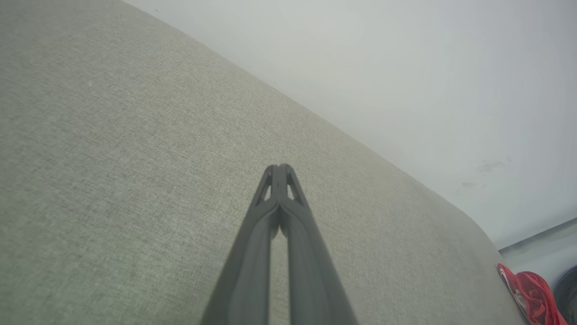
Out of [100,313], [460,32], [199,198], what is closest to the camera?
[100,313]

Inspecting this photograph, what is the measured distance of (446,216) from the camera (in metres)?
0.460

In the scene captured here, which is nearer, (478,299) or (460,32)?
(478,299)

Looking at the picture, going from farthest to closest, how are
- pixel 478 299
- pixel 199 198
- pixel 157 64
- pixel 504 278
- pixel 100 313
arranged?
1. pixel 504 278
2. pixel 478 299
3. pixel 157 64
4. pixel 199 198
5. pixel 100 313

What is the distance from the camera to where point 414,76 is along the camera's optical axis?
58.8 cm

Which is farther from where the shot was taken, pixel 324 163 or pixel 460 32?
pixel 460 32

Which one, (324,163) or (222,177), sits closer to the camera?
(222,177)

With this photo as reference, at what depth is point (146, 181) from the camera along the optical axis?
17.3 cm

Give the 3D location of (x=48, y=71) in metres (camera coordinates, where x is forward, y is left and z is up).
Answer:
(0.189, 0.220, 0.077)

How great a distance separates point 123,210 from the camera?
152mm

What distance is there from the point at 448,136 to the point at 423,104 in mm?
153

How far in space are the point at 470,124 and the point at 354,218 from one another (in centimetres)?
61.8

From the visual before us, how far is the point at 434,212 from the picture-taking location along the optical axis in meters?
0.437

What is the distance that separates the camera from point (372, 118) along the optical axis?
26.46 inches

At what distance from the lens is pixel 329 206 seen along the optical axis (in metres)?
0.268

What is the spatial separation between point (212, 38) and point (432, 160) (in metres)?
0.786

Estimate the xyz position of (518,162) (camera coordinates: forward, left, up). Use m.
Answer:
(0.702, -0.768, -0.026)

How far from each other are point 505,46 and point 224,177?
72.9cm

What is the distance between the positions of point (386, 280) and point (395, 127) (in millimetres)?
543

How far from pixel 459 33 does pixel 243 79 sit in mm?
534

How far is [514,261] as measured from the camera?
0.884m

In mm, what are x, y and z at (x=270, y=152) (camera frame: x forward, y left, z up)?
(277, 22, 3)

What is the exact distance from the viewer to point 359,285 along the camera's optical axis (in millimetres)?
220
